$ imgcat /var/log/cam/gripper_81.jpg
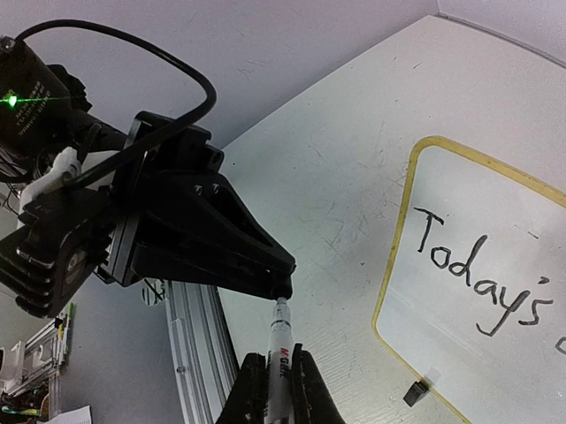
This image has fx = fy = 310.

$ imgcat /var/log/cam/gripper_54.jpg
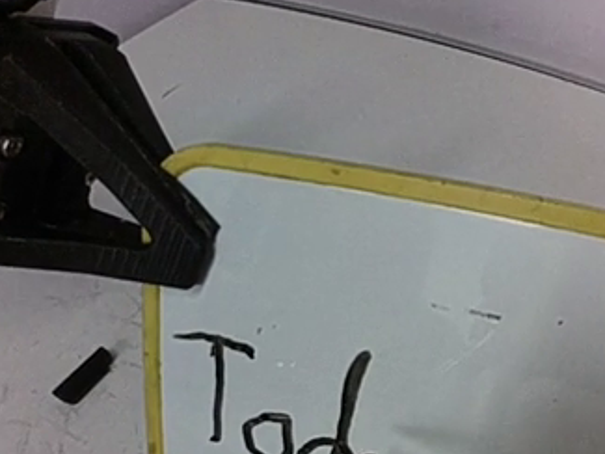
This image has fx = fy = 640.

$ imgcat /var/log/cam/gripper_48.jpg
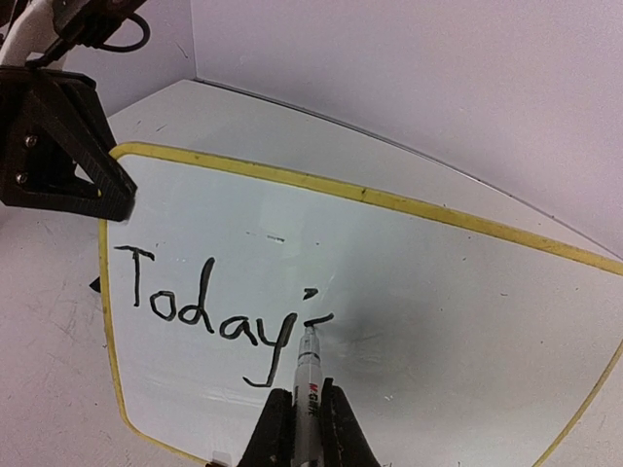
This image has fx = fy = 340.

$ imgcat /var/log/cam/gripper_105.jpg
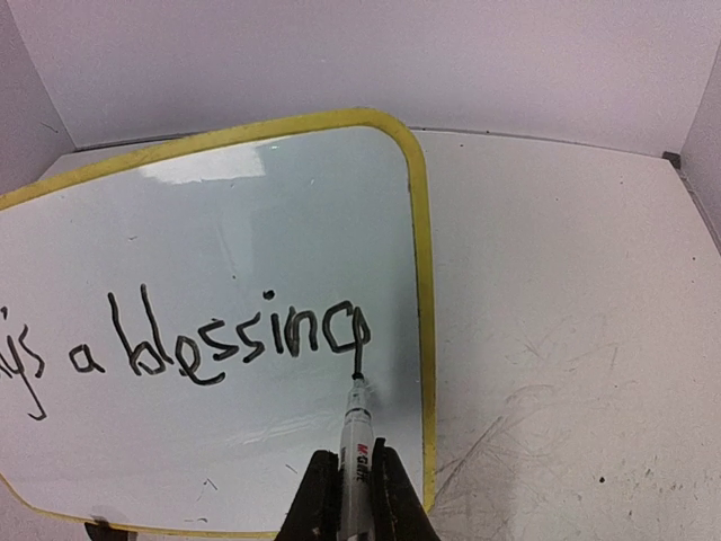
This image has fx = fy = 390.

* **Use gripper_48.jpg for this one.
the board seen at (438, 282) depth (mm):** 130
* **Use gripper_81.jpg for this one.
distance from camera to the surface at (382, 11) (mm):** 589
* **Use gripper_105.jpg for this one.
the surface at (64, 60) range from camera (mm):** 530
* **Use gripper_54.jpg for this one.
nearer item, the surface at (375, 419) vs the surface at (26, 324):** surface at (375, 419)
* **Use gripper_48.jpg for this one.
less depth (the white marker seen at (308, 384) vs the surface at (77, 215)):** white marker seen at (308, 384)
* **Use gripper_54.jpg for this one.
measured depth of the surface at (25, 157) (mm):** 171
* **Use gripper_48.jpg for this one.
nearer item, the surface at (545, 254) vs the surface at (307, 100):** surface at (545, 254)
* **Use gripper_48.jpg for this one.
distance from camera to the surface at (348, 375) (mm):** 150
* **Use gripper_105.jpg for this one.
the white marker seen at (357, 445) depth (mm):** 93
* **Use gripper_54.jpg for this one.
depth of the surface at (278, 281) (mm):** 162
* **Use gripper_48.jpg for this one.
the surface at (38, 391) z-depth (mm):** 231
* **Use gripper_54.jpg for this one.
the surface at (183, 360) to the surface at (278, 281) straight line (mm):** 42
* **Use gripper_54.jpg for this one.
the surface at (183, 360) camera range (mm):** 182
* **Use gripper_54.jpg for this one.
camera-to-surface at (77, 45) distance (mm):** 183
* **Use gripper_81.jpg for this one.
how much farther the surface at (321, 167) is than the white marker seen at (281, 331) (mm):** 371
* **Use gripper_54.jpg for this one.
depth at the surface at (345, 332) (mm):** 155
